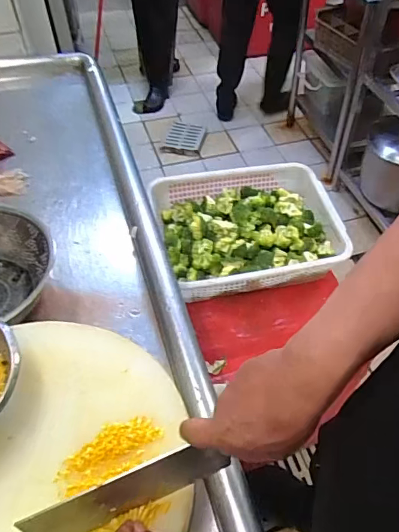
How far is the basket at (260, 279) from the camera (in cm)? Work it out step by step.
Edges: (178, 280), (353, 249)
Physical span ≈ 41.3 cm
Span in the image = √((353 − 178)² + (280 − 249)²) = 178 px
Focal length ≈ 460 px
Distance = focal length × physical span ÷ span in the image = 460 × 41.3 ÷ 178 = 106.7 cm
